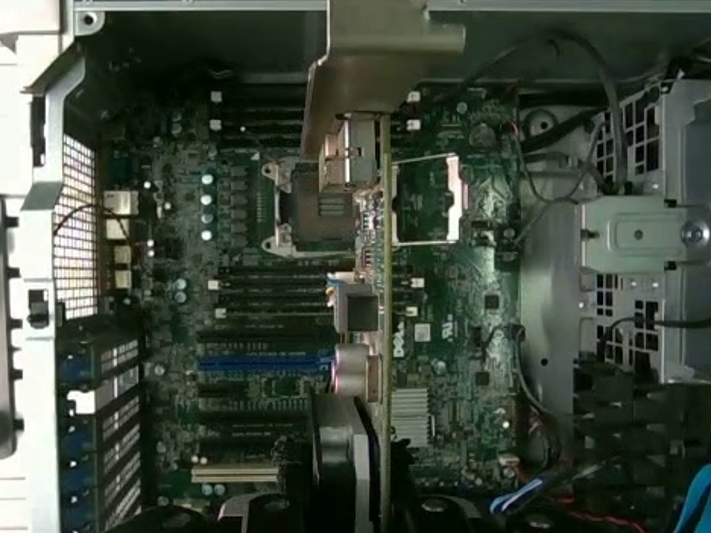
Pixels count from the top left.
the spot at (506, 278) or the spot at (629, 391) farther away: the spot at (506, 278)
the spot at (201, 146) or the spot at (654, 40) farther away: the spot at (201, 146)
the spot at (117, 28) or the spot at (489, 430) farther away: the spot at (489, 430)
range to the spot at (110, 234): 40.9 centimeters
